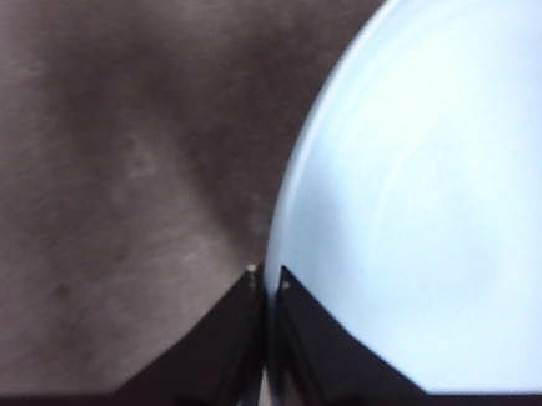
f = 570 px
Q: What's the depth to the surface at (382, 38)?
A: Its depth is about 5.9in.
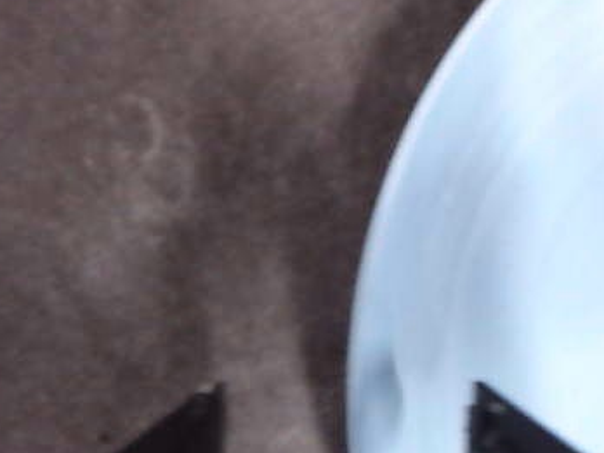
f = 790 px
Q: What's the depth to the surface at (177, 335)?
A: Its depth is about 5.7in.
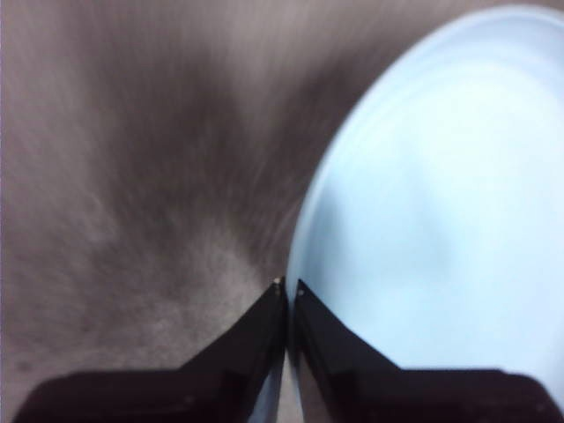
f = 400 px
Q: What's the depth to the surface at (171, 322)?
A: Its depth is about 7.2in.
